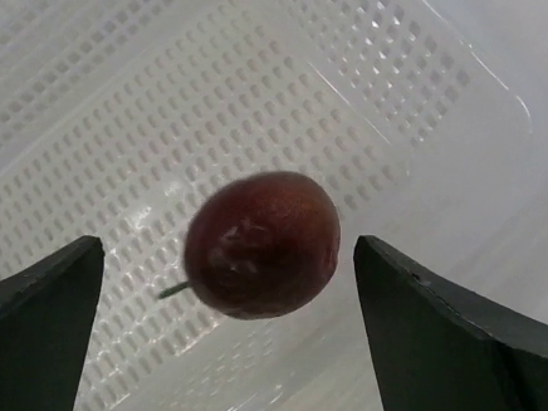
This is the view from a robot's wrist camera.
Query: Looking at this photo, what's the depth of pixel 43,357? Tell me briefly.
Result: In this image, the depth of pixel 43,357 is roughly 10.3 cm.
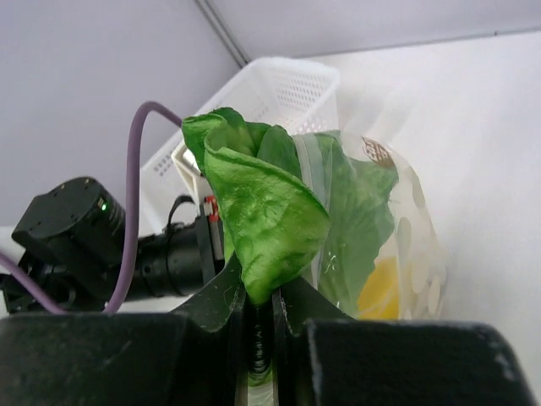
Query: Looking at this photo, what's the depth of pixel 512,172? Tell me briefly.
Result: In this image, the depth of pixel 512,172 is roughly 36.5 cm.
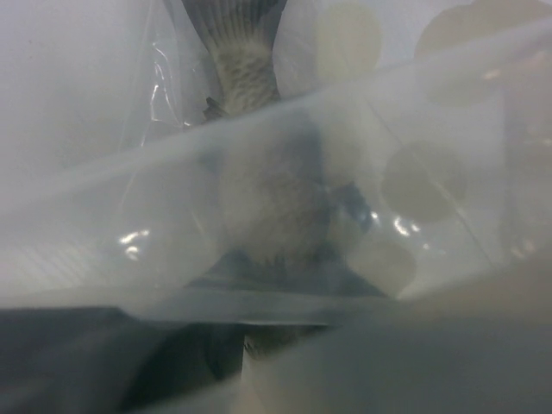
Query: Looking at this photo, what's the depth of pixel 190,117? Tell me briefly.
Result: In this image, the depth of pixel 190,117 is roughly 13.6 cm.
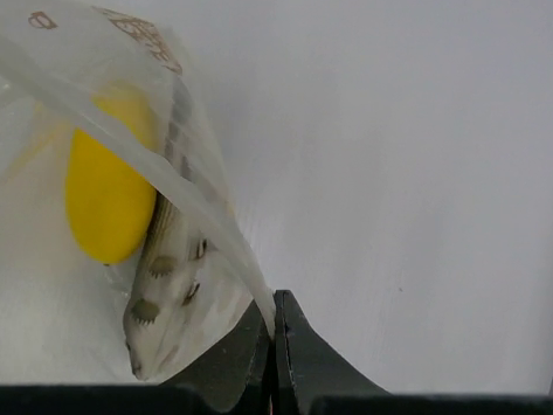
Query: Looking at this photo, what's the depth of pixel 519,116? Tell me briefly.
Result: In this image, the depth of pixel 519,116 is roughly 47.8 cm.
